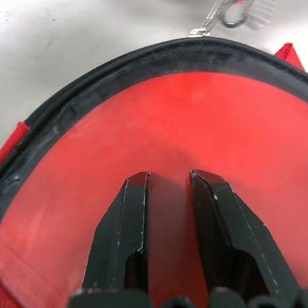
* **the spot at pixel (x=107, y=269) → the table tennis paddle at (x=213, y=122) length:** 8.4 centimetres
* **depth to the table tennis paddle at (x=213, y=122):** 12.0 centimetres
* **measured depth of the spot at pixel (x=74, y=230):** 9.0 centimetres
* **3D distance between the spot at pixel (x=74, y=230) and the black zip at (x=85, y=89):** 5.8 centimetres
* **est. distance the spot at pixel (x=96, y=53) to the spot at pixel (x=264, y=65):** 8.8 centimetres
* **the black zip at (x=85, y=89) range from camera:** 10.7 centimetres
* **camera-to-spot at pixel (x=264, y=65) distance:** 13.2 centimetres
